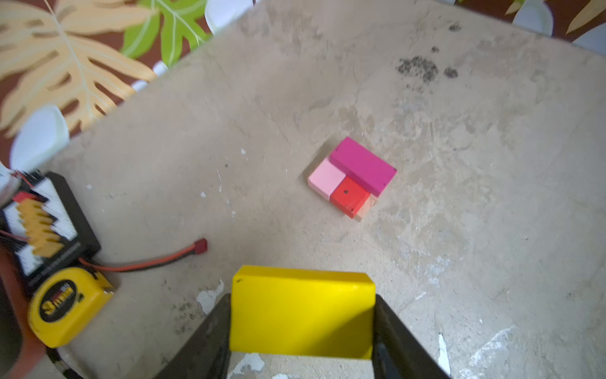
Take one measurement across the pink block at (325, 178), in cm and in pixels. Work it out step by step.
Actual span ≈ 2.9 cm
Endpoints: (315, 169), (336, 188)
Span in the image = √((336 - 315)² + (188 - 169)²) = 28 px
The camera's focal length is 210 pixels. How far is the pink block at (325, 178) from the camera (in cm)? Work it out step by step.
Distance = focal length · actual span / span in the image = 210 · 2.9 / 28 = 21.8 cm
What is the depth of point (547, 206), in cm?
21.9
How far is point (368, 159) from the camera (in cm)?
20.9
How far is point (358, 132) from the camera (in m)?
0.276
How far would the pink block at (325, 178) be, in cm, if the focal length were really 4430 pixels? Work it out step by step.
Distance = focal length · actual span / span in the image = 4430 · 2.9 / 28 = 458.8 cm
